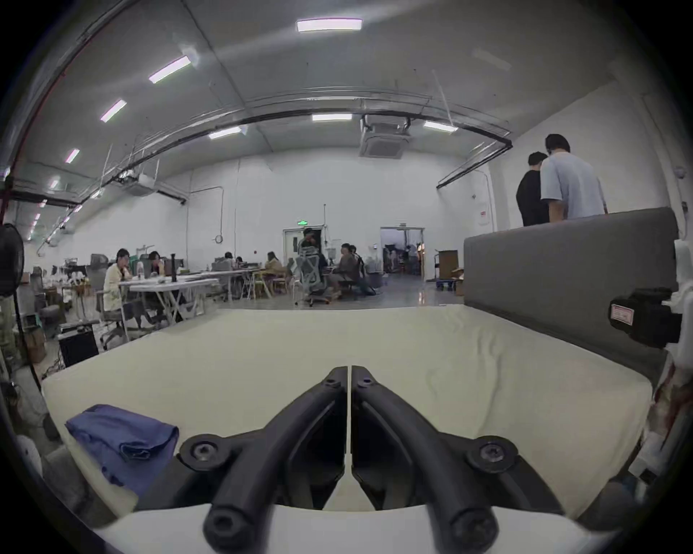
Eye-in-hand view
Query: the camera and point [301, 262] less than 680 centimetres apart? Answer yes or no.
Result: Yes
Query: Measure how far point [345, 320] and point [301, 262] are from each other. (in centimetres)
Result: 290.4
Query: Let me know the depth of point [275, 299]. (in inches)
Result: 186.4
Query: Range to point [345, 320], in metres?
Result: 1.206
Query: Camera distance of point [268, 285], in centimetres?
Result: 508.1
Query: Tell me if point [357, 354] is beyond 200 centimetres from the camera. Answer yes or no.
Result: No
